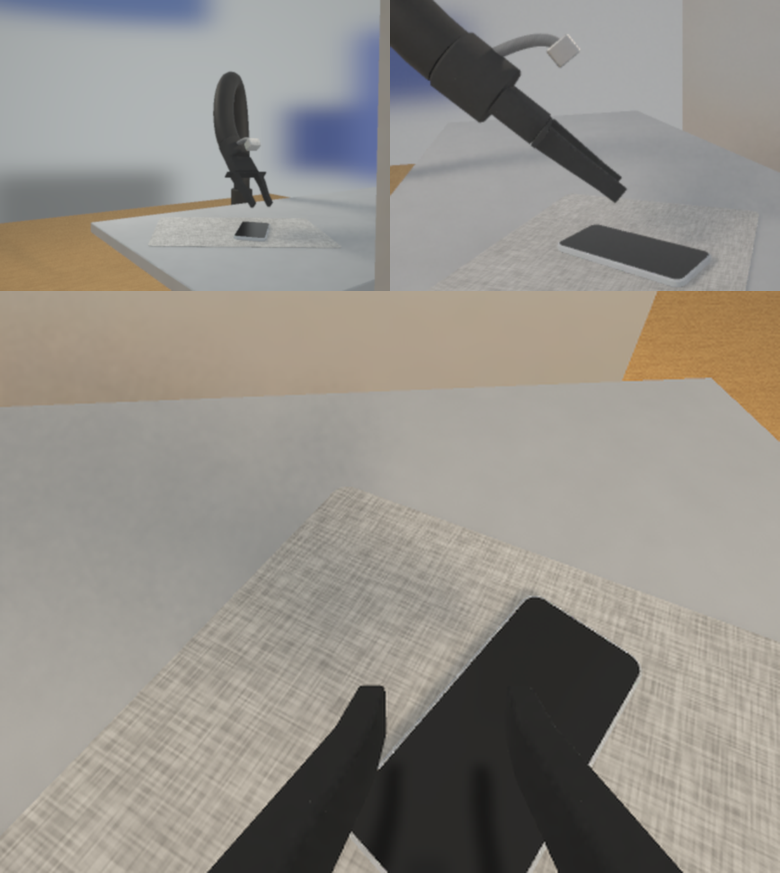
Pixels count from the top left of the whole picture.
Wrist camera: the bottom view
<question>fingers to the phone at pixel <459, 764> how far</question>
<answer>about 0.057 m</answer>
